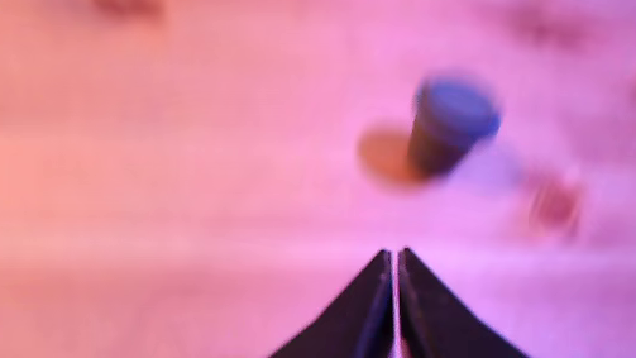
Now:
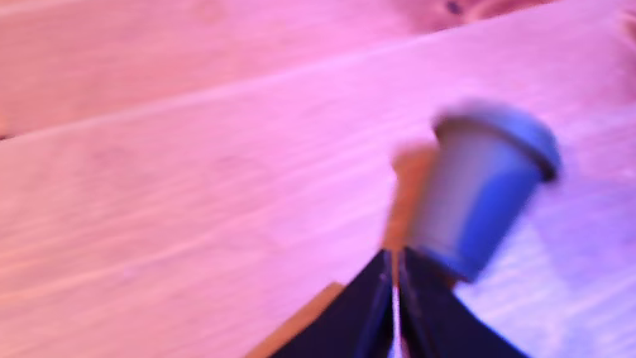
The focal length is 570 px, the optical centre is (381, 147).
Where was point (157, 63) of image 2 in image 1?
[383, 13]
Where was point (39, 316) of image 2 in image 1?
[315, 88]
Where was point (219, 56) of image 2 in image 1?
[414, 20]
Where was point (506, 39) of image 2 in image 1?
[571, 61]
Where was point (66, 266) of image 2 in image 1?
[329, 74]
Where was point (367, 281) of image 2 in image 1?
on the gripper
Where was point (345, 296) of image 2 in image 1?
on the gripper
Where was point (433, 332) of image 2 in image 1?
on the gripper
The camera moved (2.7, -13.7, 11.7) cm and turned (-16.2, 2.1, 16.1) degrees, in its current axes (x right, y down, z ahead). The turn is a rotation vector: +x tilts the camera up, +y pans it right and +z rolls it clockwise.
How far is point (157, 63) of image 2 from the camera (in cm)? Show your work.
Match in image 1: (383, 13)
Lens distortion: small
With the camera's turn undone = (383, 13) rotated by (16.2, -2.1, -16.1) degrees = (295, -164)
Disparity in y = -164 - 63 = -227 px
Pixels from centre = -164 - 147 = -311 px
Depth = (focal length * move down - pixels from centre * move ahead) / disparity = (570 * (-13.7) - (-311) * 11.7) / (-227) = (-7809 - (-3638.7)) / (-227) = -4170.3 / (-227) = 18.4 cm
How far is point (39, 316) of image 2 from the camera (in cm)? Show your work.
Match in image 1: (315, 88)
Lens distortion: small
With the camera's turn undone = (315, 88) rotated by (16.2, -2.1, -16.1) degrees = (250, -57)
Disparity in y = -57 - 316 = -373 px
Pixels from centre = -57 - 147 = -204 px
Depth = (focal length * move down - pixels from centre * move ahead) / disparity = (570 * (-13.7) - (-204) * 11.7) / (-373) = (-7809 - (-2386.8)) / (-373) = -5422.2 / (-373) = 14.5 cm
